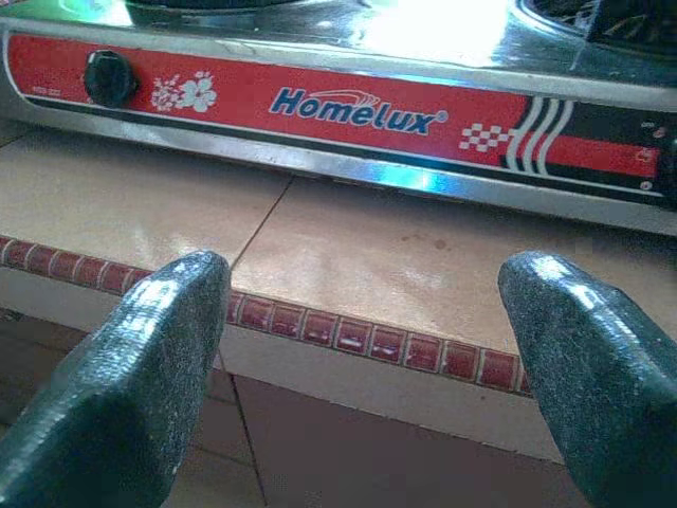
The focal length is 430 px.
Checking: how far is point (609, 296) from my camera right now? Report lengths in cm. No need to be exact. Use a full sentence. The distance from the camera to point (609, 296) is 7 cm.
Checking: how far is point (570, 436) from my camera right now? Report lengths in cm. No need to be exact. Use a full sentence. The distance from the camera to point (570, 436) is 7 cm.
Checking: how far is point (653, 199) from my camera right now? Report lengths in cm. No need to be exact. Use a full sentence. The distance from the camera to point (653, 199) is 24 cm.
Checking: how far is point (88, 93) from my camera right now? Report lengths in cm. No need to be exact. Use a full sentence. The distance from the camera to point (88, 93) is 32 cm.
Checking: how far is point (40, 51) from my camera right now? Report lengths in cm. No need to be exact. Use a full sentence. The distance from the camera to point (40, 51) is 35 cm.
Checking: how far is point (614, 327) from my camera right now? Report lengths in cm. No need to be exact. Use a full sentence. The distance from the camera to point (614, 327) is 7 cm.
